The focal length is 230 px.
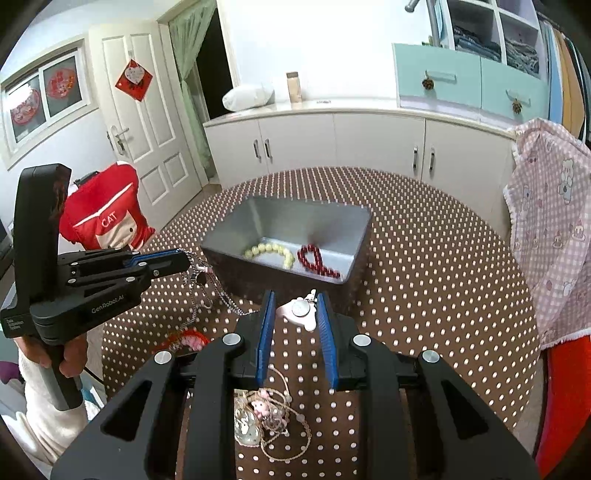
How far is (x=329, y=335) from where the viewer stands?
84 mm

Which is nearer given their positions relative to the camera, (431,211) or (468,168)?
(431,211)

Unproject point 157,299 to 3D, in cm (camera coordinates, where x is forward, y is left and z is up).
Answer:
(24.3, 17.3, -7.3)

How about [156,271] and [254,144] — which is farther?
[254,144]

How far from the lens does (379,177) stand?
39.5 centimetres

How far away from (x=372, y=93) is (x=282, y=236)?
1.23 m

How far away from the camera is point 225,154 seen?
1192mm

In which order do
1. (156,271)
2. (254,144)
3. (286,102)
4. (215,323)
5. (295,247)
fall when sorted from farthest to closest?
(286,102) → (254,144) → (295,247) → (215,323) → (156,271)

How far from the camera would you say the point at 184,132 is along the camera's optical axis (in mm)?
1873

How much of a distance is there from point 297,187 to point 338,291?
0.945ft

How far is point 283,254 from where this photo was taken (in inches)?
10.41

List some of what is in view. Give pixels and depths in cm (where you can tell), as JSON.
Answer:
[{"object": "box", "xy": [229, 240], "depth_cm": 24.0}, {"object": "pink checked cloth", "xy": [550, 229]}, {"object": "white bone-shaped pendant", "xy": [299, 312], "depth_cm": 11.9}, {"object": "chain", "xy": [194, 304]}]

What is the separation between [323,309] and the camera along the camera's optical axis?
0.334ft

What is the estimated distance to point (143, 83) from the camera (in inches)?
48.35

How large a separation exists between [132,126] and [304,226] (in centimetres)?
184.9

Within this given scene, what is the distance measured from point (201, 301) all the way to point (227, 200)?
0.23m

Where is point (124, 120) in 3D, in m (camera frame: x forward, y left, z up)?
(1.182, 1.288, 0.907)

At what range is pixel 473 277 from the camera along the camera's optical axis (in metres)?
0.19
